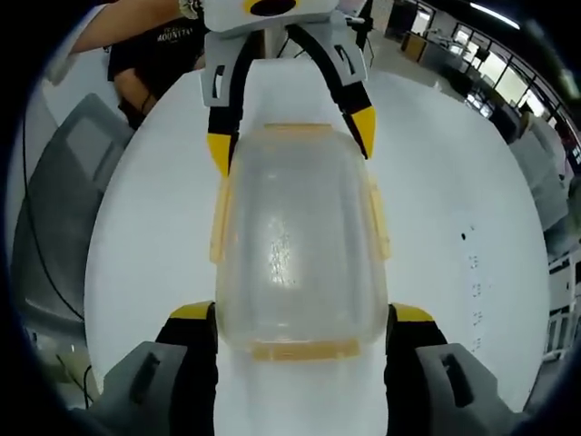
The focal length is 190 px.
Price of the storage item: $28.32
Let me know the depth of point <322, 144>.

Estimated at 0.173 m.

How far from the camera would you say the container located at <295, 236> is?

The camera is 0.146 m from the container located at <295, 236>.

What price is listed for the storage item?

The listed price is $28.32.

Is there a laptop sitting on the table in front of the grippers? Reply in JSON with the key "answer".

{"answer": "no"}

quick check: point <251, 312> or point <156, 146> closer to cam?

Point <251, 312> sits closer.

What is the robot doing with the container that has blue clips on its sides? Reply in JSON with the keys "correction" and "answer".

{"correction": "The clips on the container's sides are yellowish, not blue.", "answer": "The grippers are positioned around the container."}

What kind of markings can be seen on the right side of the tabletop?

There are small dark dots or marks arranged in a line on the tabletop.

